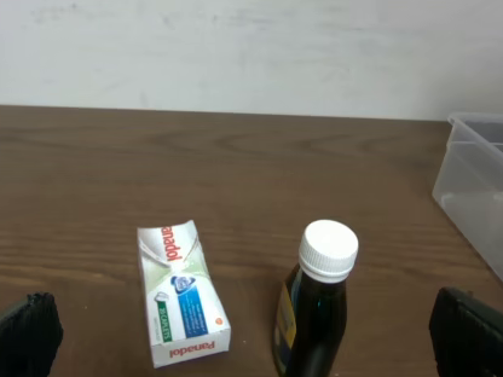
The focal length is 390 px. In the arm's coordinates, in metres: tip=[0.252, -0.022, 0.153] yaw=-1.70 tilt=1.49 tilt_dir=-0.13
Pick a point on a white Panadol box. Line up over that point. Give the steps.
White Panadol box: at (189, 328)
Where the gripper would land: below the image
Error right in the image ≈ -0.016 m
Error up in the image ≈ 0.097 m
Image right, in the arm's axes = (cos(yaw), sin(yaw)) = (cos(-1.70), sin(-1.70)) = (-0.129, -0.992)
Image up, in the arm's axes = (-sin(yaw), cos(yaw)) = (0.992, -0.129)
Move = error right · image right + error up · image up = -0.016 · (-0.129, -0.992) + 0.097 · (0.992, -0.129) = (0.098, 0.003) m
New position = tip + move = (0.252, -0.022) + (0.098, 0.003) = (0.350, -0.019) m
Distance to move = √(0.098² + 0.003²) = 0.098 m
Already lined up (within 0.02 m)? 0.098 ≥ 0.02, so no
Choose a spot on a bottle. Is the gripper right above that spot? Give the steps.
Bottle: at (310, 326)
Where the gripper would land: below the image
Error right in the image ≈ 0.053 m
Error up in the image ≈ 0.080 m
Image right, in the arm's axes = (cos(yaw), sin(yaw)) = (cos(-1.70), sin(-1.70)) = (-0.129, -0.992)
Image up, in the arm's axes = (-sin(yaw), cos(yaw)) = (0.992, -0.129)
Move = error right · image right + error up · image up = 0.053 · (-0.129, -0.992) + 0.080 · (0.992, -0.129) = (0.073, -0.063) m
New position = tip + move = (0.252, -0.022) + (0.073, -0.063) = (0.325, -0.085) m
Distance to move = √(0.073² + (-0.063)²) = 0.096 m
Lined up (within 0.02 m)? 0.096 ≥ 0.02, so no
